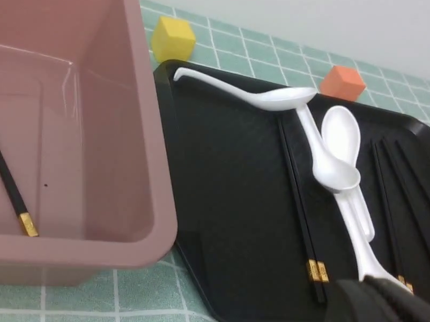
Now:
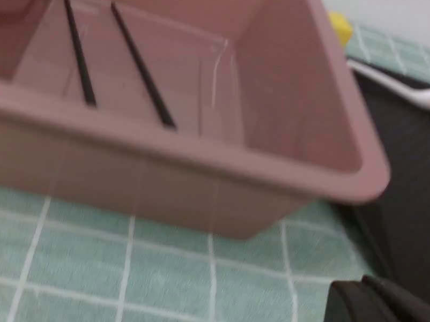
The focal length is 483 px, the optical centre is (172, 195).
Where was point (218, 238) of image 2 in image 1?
[51, 289]
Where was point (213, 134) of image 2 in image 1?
[52, 175]
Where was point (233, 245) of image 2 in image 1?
[65, 292]
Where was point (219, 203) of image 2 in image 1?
[34, 273]
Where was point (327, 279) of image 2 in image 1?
[152, 311]
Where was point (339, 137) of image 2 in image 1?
[141, 197]
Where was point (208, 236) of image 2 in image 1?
[41, 288]
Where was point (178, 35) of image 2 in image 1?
[19, 63]
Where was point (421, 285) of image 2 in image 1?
[238, 298]
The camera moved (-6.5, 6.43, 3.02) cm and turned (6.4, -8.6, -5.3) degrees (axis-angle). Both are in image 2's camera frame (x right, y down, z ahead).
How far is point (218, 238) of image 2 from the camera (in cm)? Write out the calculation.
Same point in image 1: (51, 289)
Lens distortion: small
With the camera's turn undone = (51, 289) rotated by (-6.4, 8.6, 5.3) degrees = (113, 335)
Parallax in x = 113 - 218 = -105 px
Pixels from centre = 113 - 172 = -59 px
Depth = (focal length × move right - pixels from centre × move ahead) / parallax = (483 × (-6.5) - (-59) × 3.02) / (-105) = (-3139.5 - (-178.18)) / (-105) = -2961.32 / (-105) = 28.2 cm
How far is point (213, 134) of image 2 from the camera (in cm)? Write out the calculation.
Same point in image 1: (52, 175)
Lens distortion: small
With the camera's turn undone = (52, 175) rotated by (-6.4, 8.6, 5.3) degrees = (126, 221)
Parallax in x = 126 - 213 = -87 px
Pixels from centre = 126 - 172 = -46 px
Depth = (focal length × move right - pixels from centre × move ahead) / parallax = (483 × (-6.5) - (-46) × 3.02) / (-87) = (-3139.5 - (-138.92)) / (-87) = -3000.58 / (-87) = 34.5 cm
